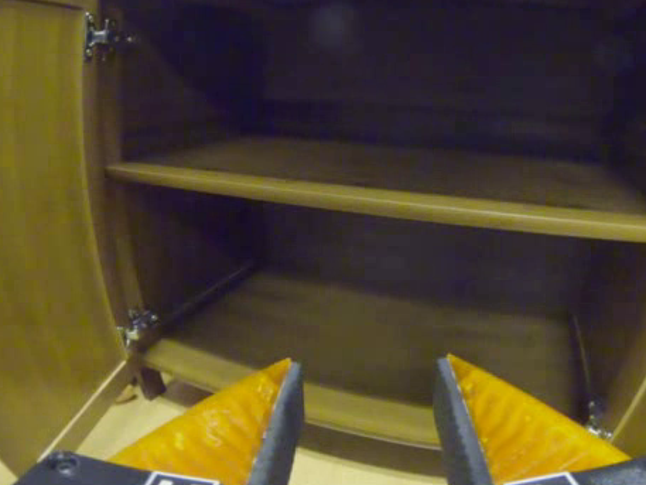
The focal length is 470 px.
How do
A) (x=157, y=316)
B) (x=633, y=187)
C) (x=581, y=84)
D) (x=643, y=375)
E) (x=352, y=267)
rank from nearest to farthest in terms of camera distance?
1. (x=643, y=375)
2. (x=633, y=187)
3. (x=581, y=84)
4. (x=157, y=316)
5. (x=352, y=267)

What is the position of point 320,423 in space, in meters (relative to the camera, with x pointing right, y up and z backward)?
(-0.007, -0.231, -0.473)

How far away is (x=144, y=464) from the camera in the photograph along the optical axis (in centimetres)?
9.1

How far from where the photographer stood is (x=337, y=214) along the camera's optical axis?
71.2cm

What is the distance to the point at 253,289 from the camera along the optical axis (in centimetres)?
73.8

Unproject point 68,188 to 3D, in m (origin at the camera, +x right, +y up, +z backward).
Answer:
(-0.261, 0.053, -0.408)

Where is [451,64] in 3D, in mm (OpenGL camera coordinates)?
(165, 260, -526)

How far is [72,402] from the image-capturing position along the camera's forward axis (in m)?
0.453

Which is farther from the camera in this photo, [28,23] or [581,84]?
[581,84]

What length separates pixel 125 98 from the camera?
0.428 meters

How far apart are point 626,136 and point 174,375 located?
2.077 ft

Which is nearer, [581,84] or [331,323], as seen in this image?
[581,84]

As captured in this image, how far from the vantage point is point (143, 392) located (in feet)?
1.990

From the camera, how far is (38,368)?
0.400 meters

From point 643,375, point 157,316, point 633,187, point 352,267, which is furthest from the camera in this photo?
point 352,267

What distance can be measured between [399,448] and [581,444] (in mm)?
507

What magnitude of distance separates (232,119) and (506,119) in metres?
0.377

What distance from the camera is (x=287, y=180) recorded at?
38.7cm

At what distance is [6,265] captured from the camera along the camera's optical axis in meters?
0.353

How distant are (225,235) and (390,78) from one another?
360mm

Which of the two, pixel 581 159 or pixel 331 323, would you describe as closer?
pixel 581 159

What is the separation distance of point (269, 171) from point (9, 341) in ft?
1.086

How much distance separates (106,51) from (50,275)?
0.262 m
